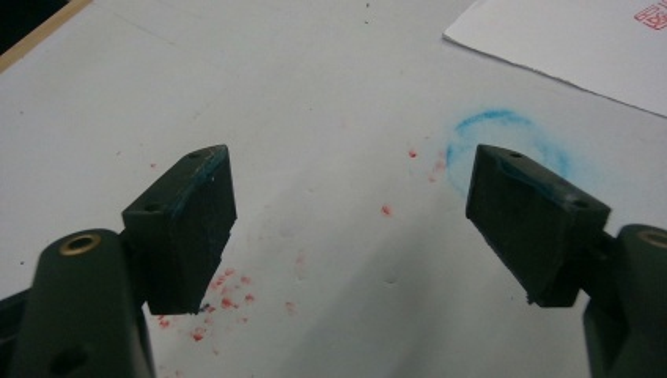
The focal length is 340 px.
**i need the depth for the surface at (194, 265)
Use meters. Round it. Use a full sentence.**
Seen from the camera, the surface at (194, 265) lies at a depth of 0.08 m.

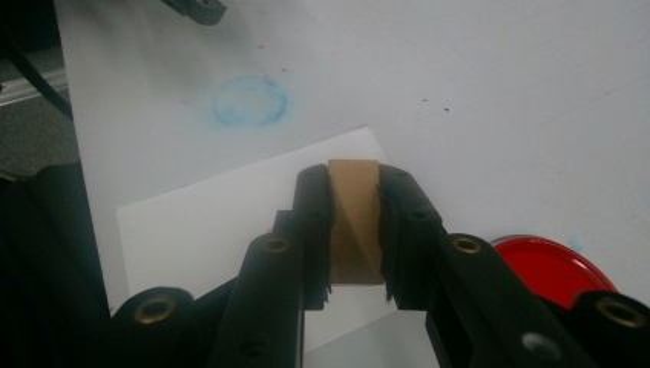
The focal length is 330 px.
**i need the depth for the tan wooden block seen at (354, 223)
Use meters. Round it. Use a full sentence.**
Seen from the camera, the tan wooden block seen at (354, 223) lies at a depth of 0.10 m.

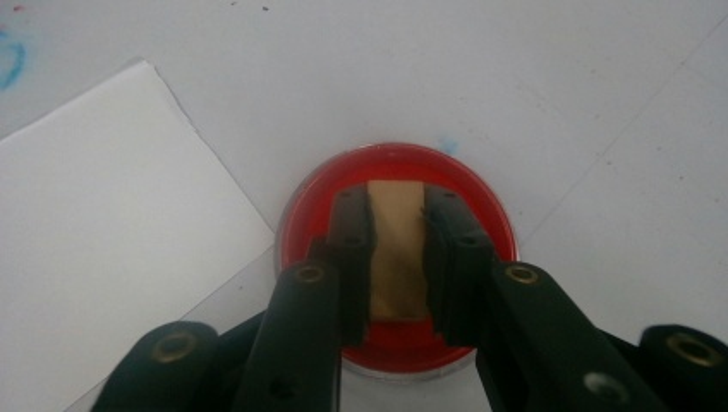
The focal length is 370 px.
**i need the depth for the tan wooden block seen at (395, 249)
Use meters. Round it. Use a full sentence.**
Seen from the camera, the tan wooden block seen at (395, 249) lies at a depth of 0.10 m.

